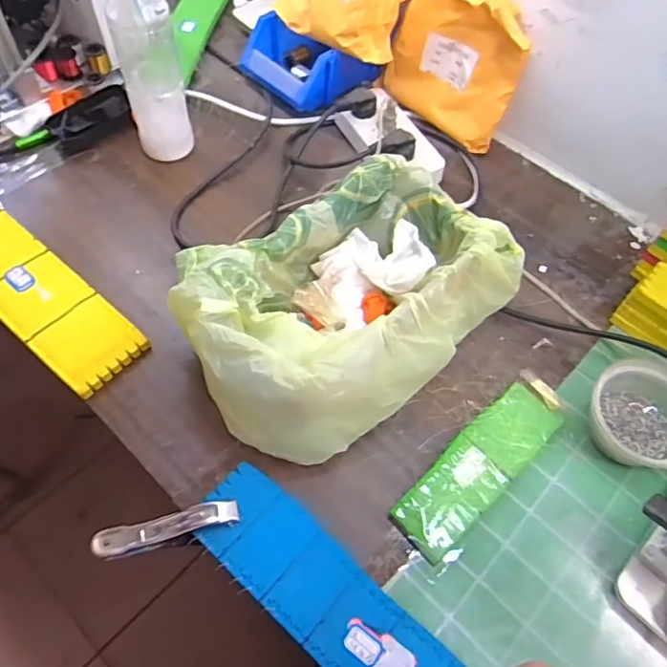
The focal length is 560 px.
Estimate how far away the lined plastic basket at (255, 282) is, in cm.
51.3
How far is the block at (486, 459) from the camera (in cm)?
49.2
